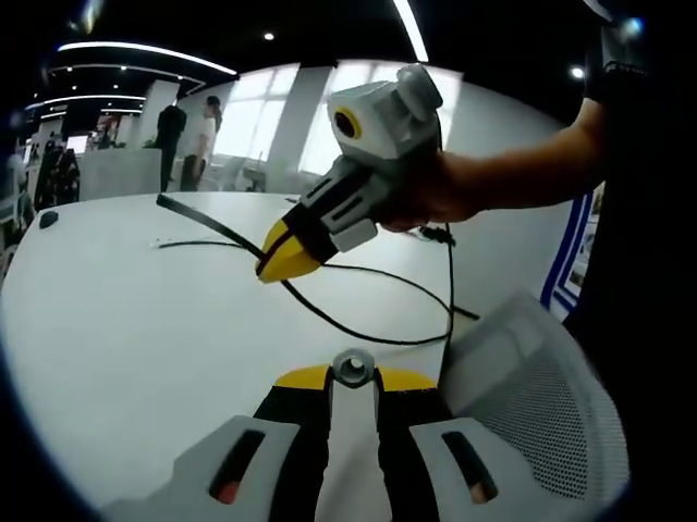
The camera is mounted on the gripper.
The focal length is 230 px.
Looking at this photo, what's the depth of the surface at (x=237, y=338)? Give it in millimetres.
Maybe 255 millimetres.
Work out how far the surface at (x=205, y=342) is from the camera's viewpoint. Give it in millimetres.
The depth is 226 millimetres.
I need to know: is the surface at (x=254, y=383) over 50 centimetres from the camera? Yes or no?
no
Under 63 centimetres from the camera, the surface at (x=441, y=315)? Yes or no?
yes
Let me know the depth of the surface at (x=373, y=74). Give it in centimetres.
I'd estimate 226 centimetres.
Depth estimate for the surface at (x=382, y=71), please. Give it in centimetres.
That's 219 centimetres.
